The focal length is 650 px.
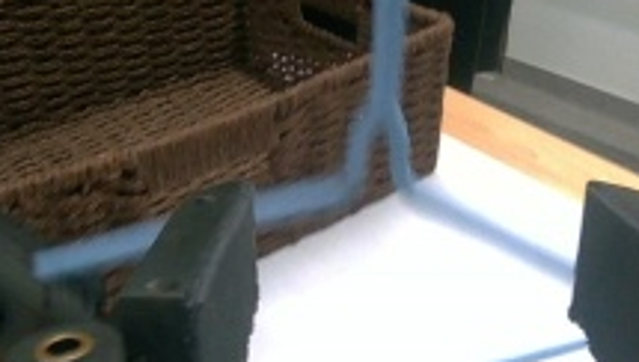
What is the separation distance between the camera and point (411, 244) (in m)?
0.426

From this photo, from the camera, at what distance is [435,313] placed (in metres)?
0.375

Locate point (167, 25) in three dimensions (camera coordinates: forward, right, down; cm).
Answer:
(58.2, -13.2, -13.7)

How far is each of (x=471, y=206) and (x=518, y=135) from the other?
0.143m

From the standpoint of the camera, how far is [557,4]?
5.902ft

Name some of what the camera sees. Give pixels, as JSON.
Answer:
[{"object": "blue wire", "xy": [384, 66]}]

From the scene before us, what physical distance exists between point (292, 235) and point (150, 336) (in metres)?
0.359

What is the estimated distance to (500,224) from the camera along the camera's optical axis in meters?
0.441

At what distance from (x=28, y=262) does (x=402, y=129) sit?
0.284 m

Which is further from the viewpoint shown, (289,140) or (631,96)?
(631,96)

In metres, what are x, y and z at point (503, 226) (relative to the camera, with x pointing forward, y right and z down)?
(0.437, 0.127, 0.032)

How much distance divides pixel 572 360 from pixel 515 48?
69.32 inches

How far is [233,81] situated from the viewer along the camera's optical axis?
2.037 feet

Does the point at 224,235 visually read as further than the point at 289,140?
No

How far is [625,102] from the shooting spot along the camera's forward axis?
69.62 inches

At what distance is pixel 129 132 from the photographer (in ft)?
1.812

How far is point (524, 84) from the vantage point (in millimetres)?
2002

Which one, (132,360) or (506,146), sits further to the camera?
(506,146)
